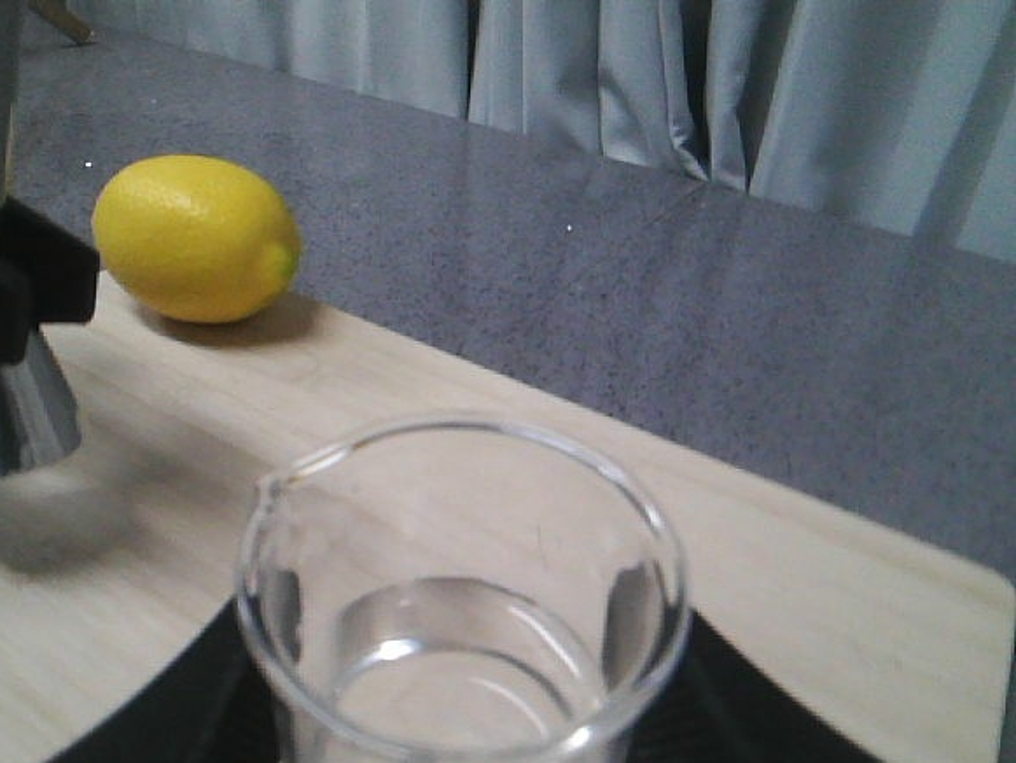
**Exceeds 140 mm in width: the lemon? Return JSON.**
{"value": false}

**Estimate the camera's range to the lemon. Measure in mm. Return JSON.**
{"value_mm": 317}

